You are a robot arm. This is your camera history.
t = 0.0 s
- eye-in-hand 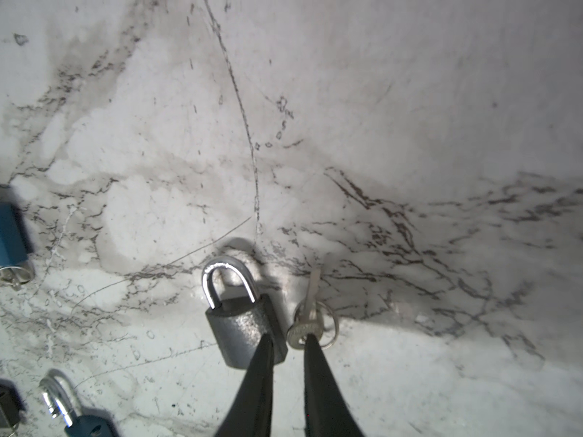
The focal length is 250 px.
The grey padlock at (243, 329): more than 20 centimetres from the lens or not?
no
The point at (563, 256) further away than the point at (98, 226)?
no
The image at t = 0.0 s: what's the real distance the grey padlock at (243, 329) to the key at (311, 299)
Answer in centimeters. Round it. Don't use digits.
three centimetres
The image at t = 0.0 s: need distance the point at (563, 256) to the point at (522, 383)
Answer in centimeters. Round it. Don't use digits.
five centimetres
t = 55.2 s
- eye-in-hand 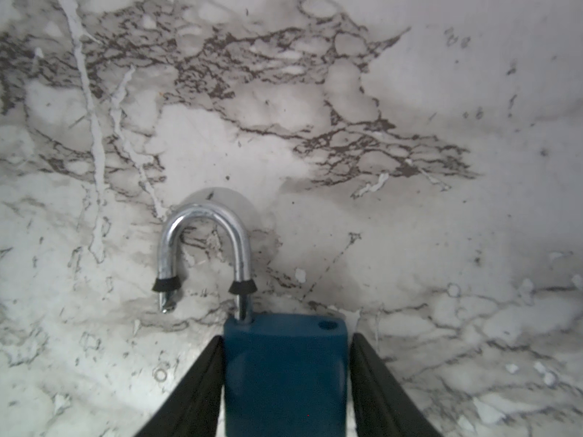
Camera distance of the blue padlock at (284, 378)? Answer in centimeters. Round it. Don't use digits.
eight centimetres
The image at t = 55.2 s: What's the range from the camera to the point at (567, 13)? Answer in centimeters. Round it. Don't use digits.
nine centimetres
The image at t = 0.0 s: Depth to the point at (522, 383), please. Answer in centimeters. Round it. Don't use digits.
nine centimetres
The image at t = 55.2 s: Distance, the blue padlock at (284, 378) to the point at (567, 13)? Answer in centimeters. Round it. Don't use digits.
sixteen centimetres
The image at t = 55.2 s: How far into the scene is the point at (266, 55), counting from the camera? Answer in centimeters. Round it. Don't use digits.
nine centimetres
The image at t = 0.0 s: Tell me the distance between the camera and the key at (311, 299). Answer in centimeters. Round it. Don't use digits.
ten centimetres
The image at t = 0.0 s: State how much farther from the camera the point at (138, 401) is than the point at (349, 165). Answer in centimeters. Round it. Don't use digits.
eight centimetres
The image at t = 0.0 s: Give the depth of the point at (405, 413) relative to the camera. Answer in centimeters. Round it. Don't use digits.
eleven centimetres
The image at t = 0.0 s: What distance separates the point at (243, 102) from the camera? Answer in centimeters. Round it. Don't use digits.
nine centimetres
